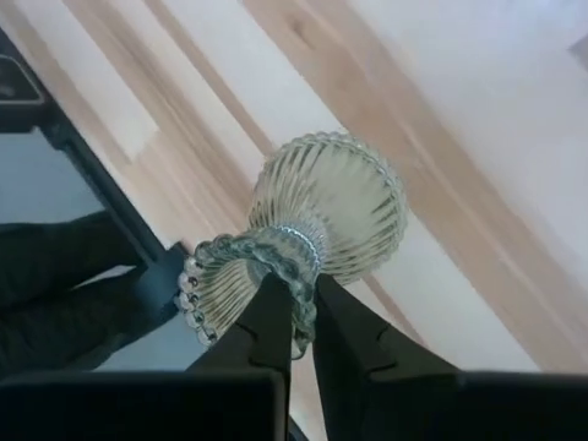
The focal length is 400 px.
**If you measured straight from the spot at pixel (142, 286) to the spot at pixel (90, 101) with a ruler, what would you get (millimetres)? Roughly is fine.**
127

**Answer this for the image: the spot at pixel (301, 66) closer to the camera than the spot at pixel (90, 101)?**
Yes

**How far is the spot at pixel (142, 286) from me, looking through this camera (millimetres)? Roughly is fine.**
259

**Depth estimate for the spot at pixel (4, 267), please. Give it in millimetres. Roughly is fine.**
688

**Estimate the distance that separates the spot at pixel (396, 314) and the spot at pixel (246, 90). Give it in millimetres. Roughly is fine.**
145

**Distance of the spot at pixel (322, 335) from the lens (millimetres)? Roughly is fine.**
81

**For this image, determine the depth of the spot at pixel (396, 314). Give it in millimetres. Roughly is fine.**
217

**What distance is the spot at pixel (246, 90) from the camera at (millimetres)? Roughly is fine.**
215

